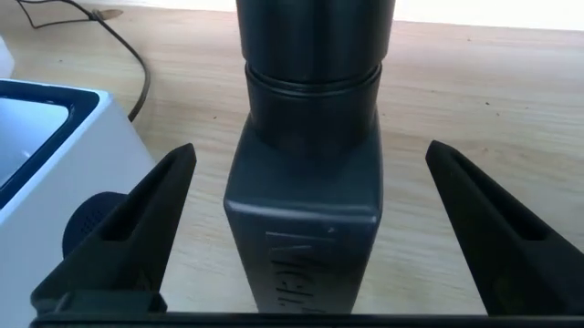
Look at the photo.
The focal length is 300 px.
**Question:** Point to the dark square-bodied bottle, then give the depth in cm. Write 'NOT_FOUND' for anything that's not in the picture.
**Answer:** (x=306, y=182), 6.6 cm

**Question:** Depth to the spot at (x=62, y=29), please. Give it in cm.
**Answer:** approximately 40.8 cm

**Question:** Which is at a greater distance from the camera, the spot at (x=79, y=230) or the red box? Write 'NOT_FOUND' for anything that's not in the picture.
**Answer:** NOT_FOUND

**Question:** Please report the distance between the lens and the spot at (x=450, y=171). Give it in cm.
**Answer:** approximately 10.1 cm

